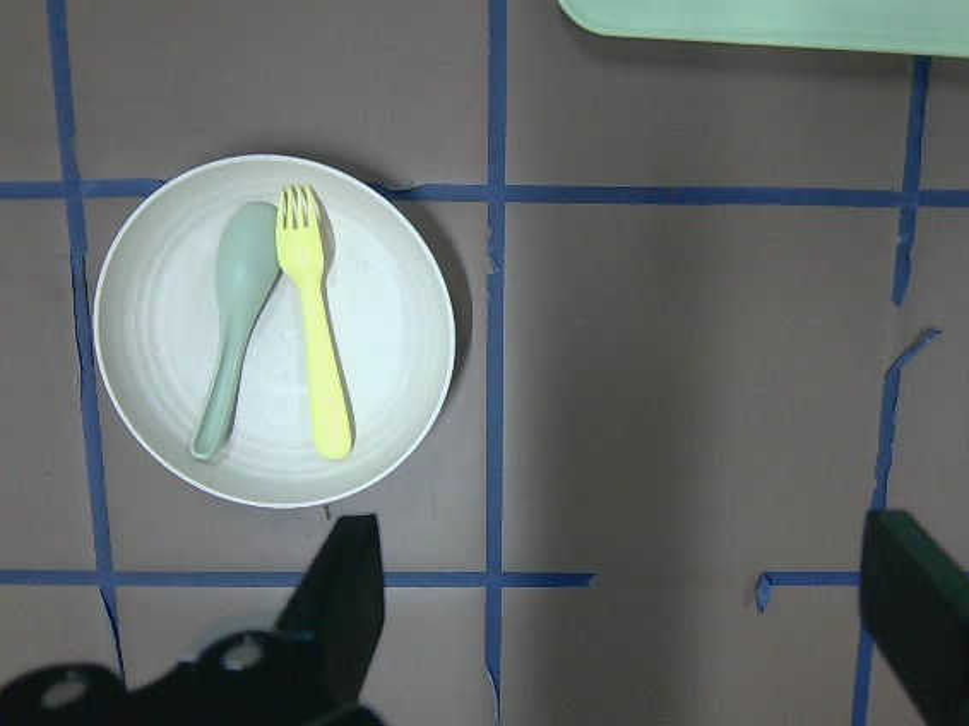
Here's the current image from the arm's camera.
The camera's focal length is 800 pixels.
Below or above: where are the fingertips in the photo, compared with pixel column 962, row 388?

below

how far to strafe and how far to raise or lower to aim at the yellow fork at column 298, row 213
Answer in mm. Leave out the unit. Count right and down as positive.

[-163, -48]

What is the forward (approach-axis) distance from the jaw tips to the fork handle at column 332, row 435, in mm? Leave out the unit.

295

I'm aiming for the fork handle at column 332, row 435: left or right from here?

left

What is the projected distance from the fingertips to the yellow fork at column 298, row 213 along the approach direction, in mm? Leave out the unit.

295

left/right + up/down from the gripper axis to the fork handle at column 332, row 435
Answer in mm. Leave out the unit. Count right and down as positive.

[-152, 80]

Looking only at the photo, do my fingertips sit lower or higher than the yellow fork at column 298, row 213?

lower

